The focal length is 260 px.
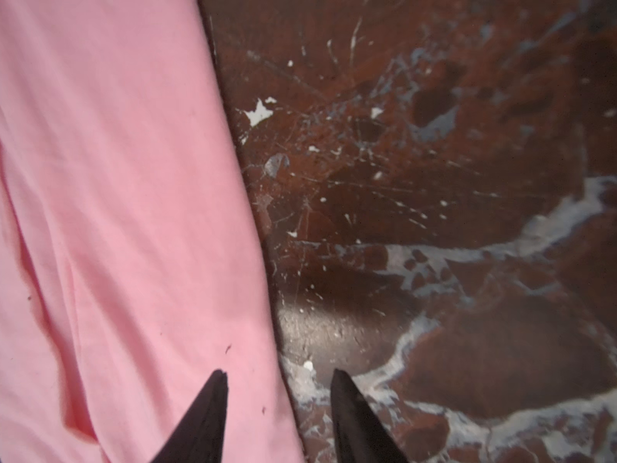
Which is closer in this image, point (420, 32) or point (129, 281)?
point (420, 32)

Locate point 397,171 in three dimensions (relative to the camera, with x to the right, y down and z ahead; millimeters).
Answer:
(38, -24, 120)

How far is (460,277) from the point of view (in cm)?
12.6

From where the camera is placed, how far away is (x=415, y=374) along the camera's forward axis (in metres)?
0.135

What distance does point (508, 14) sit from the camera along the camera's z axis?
109 millimetres

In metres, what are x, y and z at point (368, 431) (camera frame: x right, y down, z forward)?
(0.015, 0.047, 0.068)

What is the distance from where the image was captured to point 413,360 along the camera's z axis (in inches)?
5.27

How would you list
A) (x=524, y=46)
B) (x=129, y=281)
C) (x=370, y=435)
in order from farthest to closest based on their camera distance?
1. (x=129, y=281)
2. (x=524, y=46)
3. (x=370, y=435)

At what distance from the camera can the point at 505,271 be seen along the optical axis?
0.410 ft

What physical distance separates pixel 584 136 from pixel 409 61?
0.235ft

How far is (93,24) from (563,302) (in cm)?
24.4

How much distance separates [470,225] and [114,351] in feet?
0.631

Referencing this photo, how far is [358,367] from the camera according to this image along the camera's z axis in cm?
13.6

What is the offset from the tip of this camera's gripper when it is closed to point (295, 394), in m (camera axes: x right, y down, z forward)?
(0.005, 0.031, 0.048)

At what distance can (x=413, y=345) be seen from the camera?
13.3 cm

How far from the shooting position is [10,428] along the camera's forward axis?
0.151 m

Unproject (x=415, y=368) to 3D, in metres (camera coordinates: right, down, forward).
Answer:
(0.051, 0.063, 0.135)

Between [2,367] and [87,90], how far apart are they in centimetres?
18.0

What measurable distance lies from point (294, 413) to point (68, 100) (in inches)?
7.71

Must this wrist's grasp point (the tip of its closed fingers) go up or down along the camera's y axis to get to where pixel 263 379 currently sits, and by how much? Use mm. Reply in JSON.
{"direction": "down", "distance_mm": 23}

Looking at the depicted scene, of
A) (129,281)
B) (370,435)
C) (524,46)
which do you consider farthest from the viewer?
(129,281)

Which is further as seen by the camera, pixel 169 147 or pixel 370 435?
pixel 169 147

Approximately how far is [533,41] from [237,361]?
182 mm

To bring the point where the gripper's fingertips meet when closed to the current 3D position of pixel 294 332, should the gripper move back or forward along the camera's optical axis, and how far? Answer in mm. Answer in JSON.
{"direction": "forward", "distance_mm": 42}

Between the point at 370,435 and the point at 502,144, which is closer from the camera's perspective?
the point at 370,435

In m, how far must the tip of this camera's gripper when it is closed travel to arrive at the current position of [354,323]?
0.053

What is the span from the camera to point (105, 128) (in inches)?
4.75
